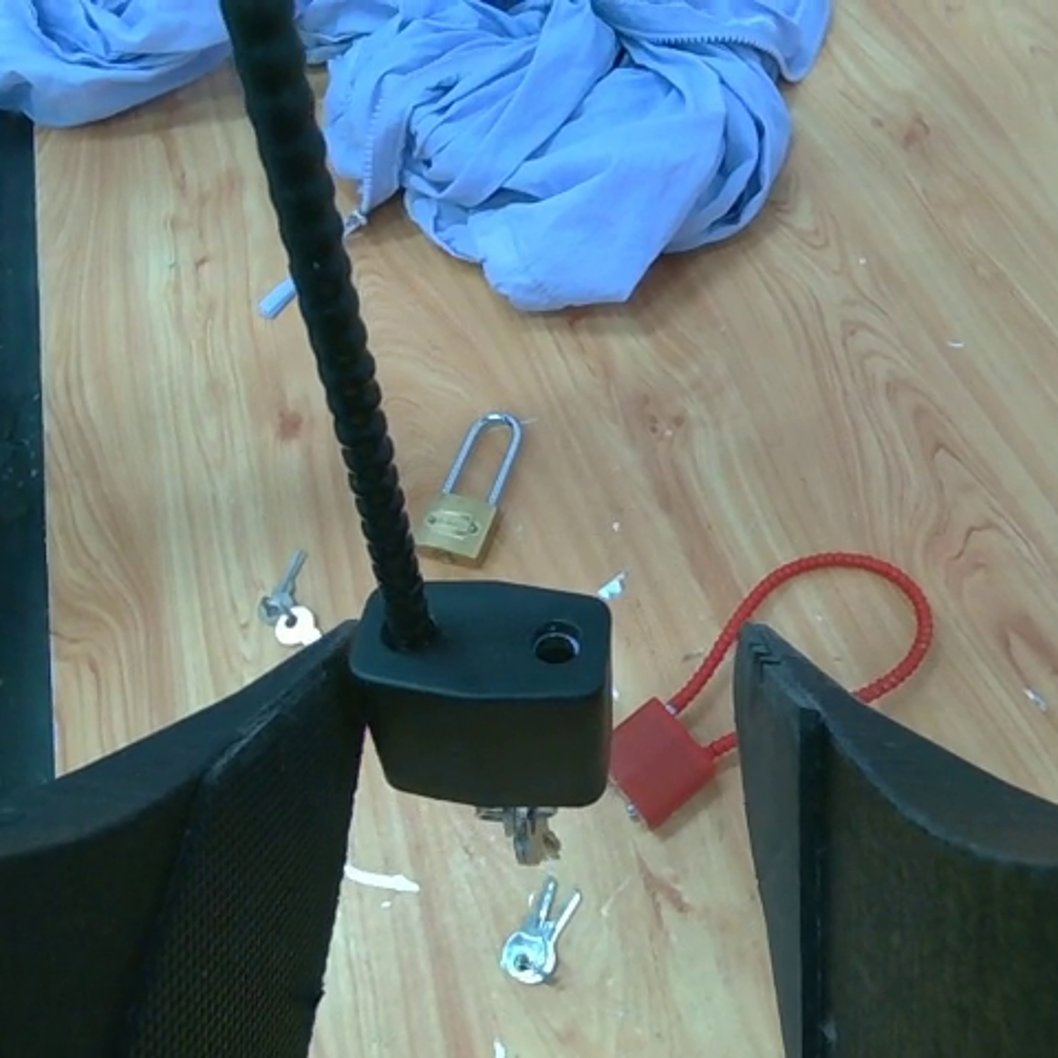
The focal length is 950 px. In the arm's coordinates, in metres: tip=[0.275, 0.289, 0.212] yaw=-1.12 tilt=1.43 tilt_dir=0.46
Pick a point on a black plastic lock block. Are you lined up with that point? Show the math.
Black plastic lock block: at (488, 704)
Where the gripper would land, going straight down: (555, 647)
Offset right in the image ≈ -0.006 m
Offset up in the image ≈ -0.017 m
Image right, in the arm's axes = (cos(yaw), sin(yaw)) = (cos(-1.12), sin(-1.12)) = (0.436, -0.900)
Image up, in the arm's axes = (-sin(yaw), cos(yaw)) = (0.900, 0.436)
Move = offset right × image right + offset up × image up = -0.006 × (0.436, -0.900) + (-0.017) × (0.900, 0.436) = (-0.018, -0.002) m
Target = tip + move = (0.275, 0.289) + (-0.018, -0.002) = (0.257, 0.287) m
Distance to move = √((-0.018)² + (-0.002)²) = 0.018 m
Lined up (within 0.02 m)? 0.018 < 0.02, so yes
